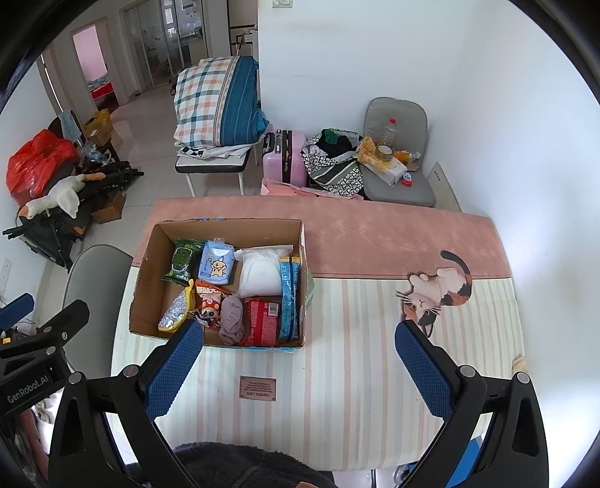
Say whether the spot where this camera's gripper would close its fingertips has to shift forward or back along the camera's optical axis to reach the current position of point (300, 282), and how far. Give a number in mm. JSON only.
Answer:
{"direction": "forward", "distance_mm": 321}

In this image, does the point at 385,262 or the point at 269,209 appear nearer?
the point at 385,262

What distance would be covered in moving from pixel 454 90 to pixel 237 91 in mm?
1129

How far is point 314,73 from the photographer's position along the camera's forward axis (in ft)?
2.920

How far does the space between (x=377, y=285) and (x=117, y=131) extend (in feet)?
11.914

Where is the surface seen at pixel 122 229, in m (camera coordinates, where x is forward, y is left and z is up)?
(1.393, 1.355, 0.189)

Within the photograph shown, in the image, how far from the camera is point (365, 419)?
1.242ft

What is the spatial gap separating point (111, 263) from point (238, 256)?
38.1 centimetres

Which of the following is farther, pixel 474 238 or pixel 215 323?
pixel 474 238

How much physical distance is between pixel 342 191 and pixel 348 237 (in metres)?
0.621

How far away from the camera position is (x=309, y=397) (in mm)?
402

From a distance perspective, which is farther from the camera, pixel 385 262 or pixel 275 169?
pixel 275 169

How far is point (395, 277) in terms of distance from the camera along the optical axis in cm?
53.4

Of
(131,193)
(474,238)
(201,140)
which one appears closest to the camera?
(474,238)

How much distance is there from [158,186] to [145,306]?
162.0cm

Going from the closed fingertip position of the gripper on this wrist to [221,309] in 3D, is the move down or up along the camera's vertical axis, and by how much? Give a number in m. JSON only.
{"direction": "down", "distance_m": 0.074}

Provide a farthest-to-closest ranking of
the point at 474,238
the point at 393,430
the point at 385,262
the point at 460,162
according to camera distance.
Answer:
the point at 460,162 → the point at 474,238 → the point at 385,262 → the point at 393,430

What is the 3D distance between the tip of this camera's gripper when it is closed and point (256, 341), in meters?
0.319

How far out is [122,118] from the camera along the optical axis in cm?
235.3

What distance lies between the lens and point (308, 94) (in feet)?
3.296

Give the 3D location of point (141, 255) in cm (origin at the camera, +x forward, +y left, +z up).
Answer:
(52.9, 42.9, -0.4)

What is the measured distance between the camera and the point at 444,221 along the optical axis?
24.73 inches

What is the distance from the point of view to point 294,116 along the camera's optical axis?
1133 millimetres

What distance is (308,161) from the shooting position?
3.557 ft

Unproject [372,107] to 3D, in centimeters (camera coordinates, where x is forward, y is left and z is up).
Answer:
(99.7, -39.4, 77.7)

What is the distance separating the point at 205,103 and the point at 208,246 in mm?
937

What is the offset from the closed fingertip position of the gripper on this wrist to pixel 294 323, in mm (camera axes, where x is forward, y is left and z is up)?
(307, 9, -98)
